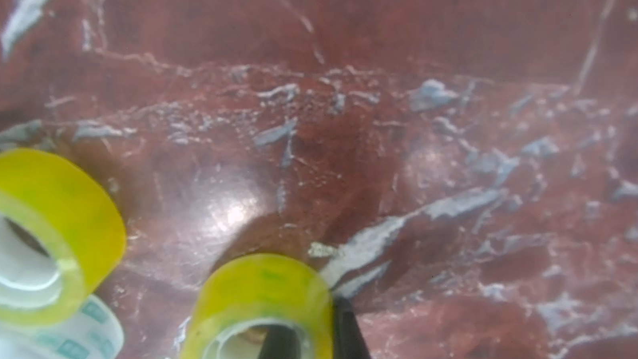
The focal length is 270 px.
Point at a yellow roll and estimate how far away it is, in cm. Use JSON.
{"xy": [28, 287], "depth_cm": 8.3}
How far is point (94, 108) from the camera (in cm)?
7.5
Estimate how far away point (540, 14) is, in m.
0.06
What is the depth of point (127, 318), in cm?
10.6
